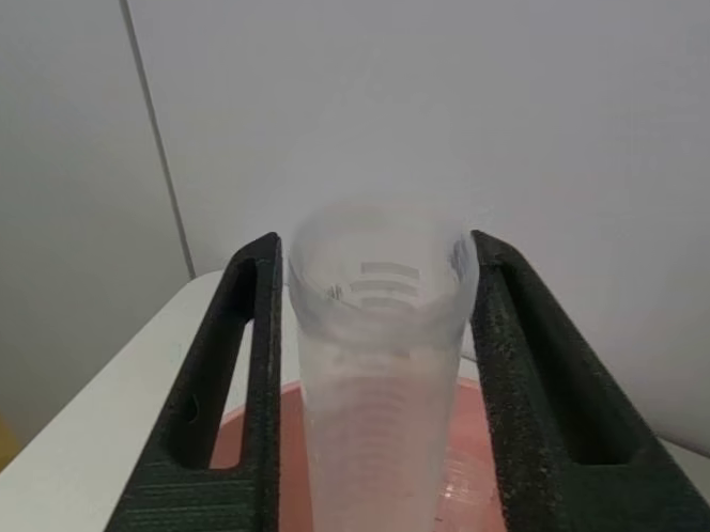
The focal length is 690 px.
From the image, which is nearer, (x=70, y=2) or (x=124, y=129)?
(x=70, y=2)

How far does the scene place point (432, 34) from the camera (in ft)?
0.712

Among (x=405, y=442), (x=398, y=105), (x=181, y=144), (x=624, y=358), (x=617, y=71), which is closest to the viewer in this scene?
(x=405, y=442)

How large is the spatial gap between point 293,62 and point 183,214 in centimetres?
12.7

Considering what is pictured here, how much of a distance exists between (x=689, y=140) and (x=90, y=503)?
0.833ft

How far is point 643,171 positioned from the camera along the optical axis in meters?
0.216

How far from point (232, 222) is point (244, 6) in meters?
0.117

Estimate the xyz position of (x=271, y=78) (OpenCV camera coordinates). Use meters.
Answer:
(-0.032, -0.071, 0.259)

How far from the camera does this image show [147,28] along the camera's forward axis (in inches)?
10.65

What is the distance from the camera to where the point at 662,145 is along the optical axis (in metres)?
0.207

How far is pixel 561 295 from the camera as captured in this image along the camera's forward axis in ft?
0.873

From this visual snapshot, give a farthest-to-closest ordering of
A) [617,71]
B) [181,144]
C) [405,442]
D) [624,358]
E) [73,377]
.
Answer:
1. [73,377]
2. [181,144]
3. [624,358]
4. [617,71]
5. [405,442]

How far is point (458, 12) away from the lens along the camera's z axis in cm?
20.8

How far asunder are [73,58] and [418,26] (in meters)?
0.170

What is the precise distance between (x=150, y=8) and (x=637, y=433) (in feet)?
0.797

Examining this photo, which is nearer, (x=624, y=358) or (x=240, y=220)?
(x=624, y=358)

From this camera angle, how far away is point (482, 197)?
0.828ft

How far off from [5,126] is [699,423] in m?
0.368

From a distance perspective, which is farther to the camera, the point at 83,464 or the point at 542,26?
the point at 83,464

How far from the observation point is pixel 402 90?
0.237m

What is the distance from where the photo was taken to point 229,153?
30.0cm

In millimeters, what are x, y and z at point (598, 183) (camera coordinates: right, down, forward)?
(78, -27, 226)

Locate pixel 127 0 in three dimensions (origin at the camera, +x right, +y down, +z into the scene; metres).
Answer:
(-0.088, -0.103, 0.264)
